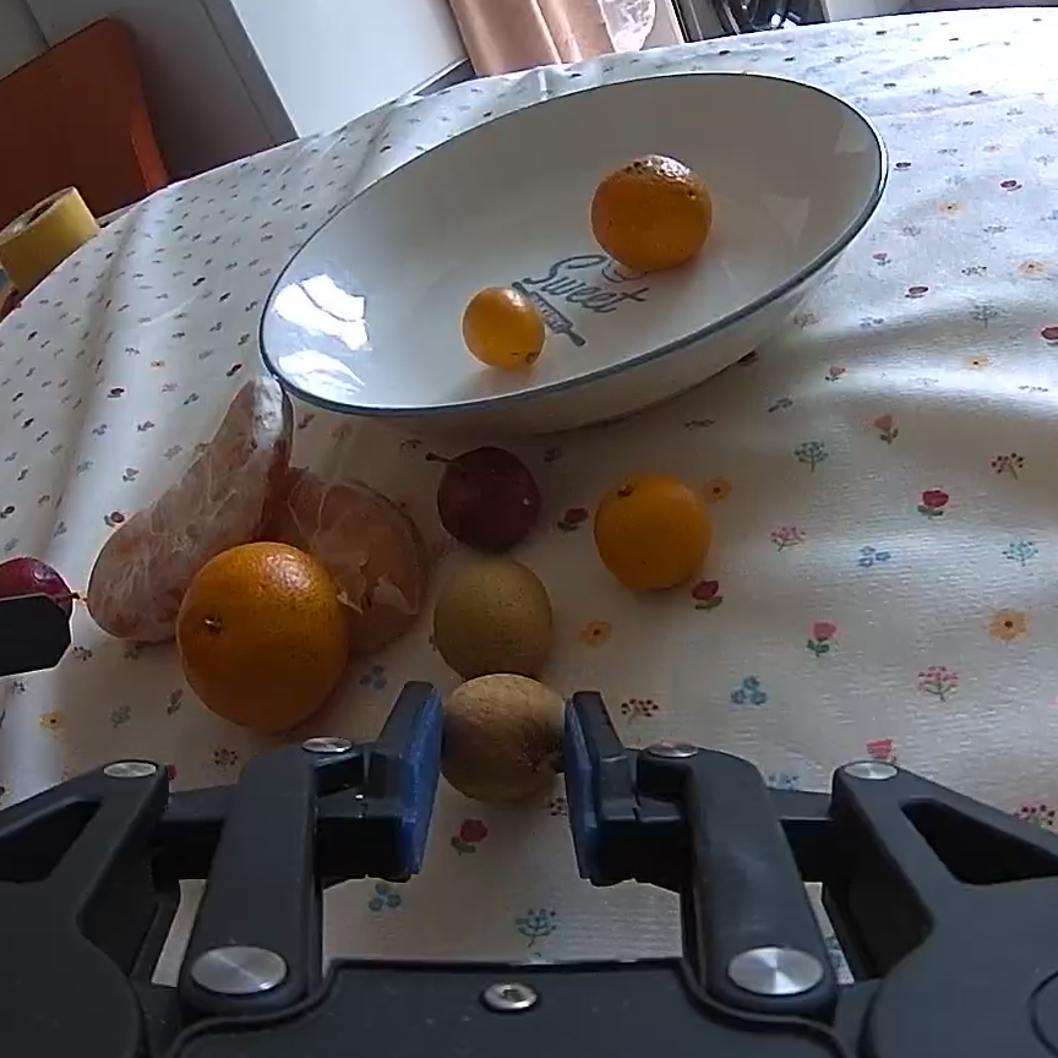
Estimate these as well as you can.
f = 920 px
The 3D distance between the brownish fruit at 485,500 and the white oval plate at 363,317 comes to 12.5cm.
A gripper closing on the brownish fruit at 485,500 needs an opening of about 2.7cm.
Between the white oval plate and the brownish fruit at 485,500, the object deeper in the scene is the white oval plate.
